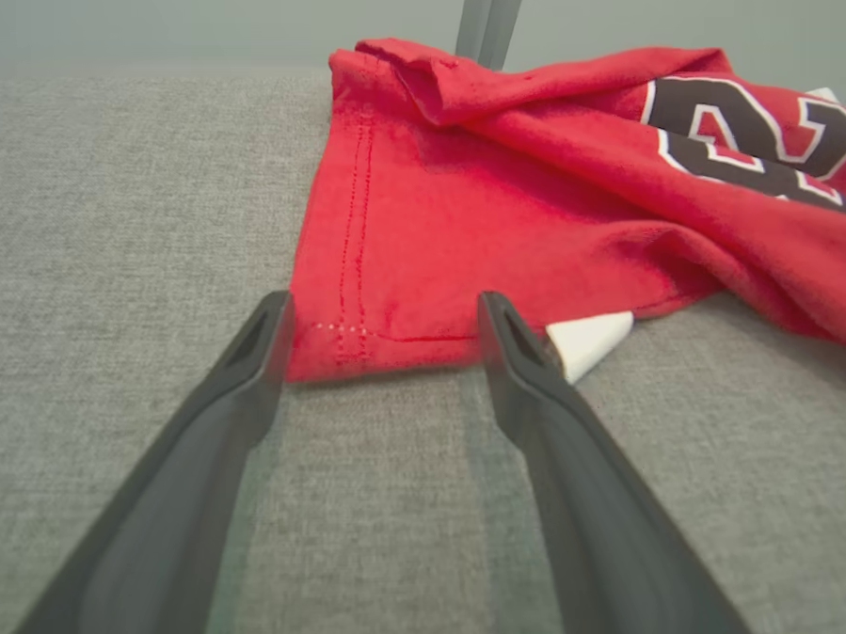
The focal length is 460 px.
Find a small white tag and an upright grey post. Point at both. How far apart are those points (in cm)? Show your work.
Small white tag: at (587, 342), depth ~ 10.4 cm
Upright grey post: at (489, 7), depth ~ 50.9 cm
Offset in the image plane ~ 32.7 cm
Depth offset = 50.9 - 10.4 = 40.5 cm
Distance = sqrt(offset in the image plane**2 + depth offset**2) = sqrt(32.7**2 + 40.5**2) = 52.1 cm
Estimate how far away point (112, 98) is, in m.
0.19
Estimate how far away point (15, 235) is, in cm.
12.8
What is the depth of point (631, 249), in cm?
12.9
